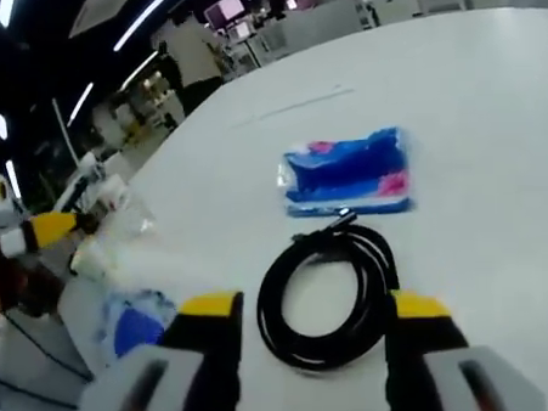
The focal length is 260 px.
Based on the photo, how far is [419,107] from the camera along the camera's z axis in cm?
27.9

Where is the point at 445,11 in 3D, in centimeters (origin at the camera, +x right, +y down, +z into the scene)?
(177.3, -208.2, 166.3)

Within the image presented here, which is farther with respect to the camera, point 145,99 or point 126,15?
point 145,99

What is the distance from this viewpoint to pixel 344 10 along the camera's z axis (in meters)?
0.972

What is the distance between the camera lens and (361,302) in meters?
0.158

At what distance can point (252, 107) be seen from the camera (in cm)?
62.0

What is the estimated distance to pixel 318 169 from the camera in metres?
0.255

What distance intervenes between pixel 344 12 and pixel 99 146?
552.6 centimetres

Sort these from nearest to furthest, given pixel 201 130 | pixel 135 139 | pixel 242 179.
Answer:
pixel 242 179 < pixel 201 130 < pixel 135 139

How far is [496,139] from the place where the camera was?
179mm

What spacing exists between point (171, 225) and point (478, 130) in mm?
446

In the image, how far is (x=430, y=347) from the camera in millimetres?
61

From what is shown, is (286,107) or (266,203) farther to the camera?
(286,107)

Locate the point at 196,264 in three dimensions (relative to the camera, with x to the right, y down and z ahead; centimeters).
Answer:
(-9.5, 7.1, 29.3)

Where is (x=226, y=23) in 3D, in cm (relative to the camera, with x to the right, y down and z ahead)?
(-76.9, -250.7, 288.3)

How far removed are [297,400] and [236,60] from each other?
403.2 centimetres

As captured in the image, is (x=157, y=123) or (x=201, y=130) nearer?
(x=201, y=130)

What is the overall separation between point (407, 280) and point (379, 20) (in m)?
3.015

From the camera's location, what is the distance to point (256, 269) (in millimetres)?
240

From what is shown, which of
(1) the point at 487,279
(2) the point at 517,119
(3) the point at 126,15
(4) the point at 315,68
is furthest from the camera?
(3) the point at 126,15

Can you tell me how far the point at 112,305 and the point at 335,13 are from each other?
142.5cm

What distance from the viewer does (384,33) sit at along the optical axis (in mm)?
633

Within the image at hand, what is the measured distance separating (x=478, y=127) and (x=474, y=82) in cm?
12.5
